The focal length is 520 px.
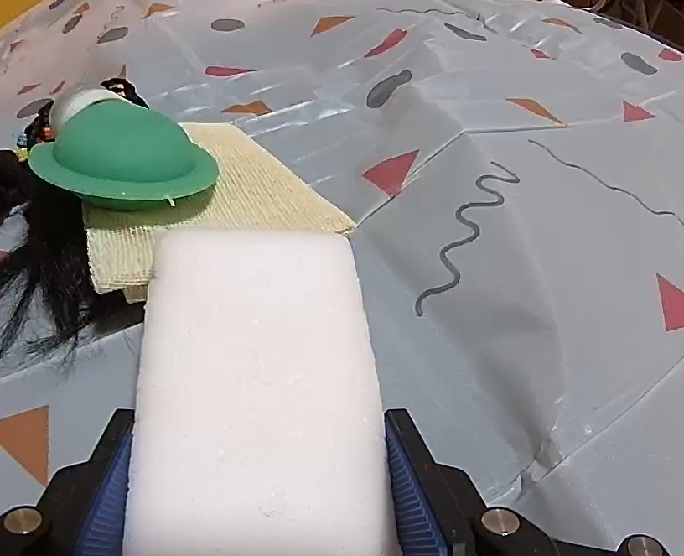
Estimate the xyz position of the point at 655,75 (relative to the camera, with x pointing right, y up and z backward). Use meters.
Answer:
(0.239, 0.146, -0.310)

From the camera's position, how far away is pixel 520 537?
0.246ft

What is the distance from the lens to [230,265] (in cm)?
13.3

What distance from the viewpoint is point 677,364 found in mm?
136

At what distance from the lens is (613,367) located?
0.451ft

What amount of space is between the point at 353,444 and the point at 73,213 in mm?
144

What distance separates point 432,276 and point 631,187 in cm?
11.7

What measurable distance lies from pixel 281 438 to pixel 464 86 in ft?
0.720

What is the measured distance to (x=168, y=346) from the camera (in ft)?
0.377

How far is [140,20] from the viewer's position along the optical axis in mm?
382

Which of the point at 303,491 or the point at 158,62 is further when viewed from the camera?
the point at 158,62

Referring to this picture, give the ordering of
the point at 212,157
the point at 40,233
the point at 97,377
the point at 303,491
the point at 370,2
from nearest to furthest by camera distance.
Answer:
the point at 303,491, the point at 97,377, the point at 40,233, the point at 212,157, the point at 370,2

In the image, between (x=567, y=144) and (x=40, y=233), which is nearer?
(x=40, y=233)

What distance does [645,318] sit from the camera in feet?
0.494

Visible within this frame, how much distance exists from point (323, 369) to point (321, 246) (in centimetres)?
4.0

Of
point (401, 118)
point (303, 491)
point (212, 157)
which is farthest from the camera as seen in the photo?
point (401, 118)

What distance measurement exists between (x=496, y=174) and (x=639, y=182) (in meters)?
0.077

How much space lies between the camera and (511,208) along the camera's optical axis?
0.618 feet

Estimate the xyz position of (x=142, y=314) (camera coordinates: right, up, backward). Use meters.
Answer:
(-0.067, -0.012, -0.165)

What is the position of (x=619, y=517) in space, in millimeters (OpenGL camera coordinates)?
(71, -57, -104)

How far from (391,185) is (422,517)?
0.141 m

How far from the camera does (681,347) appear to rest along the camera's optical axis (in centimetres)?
14.1

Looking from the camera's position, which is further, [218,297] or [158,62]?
[158,62]
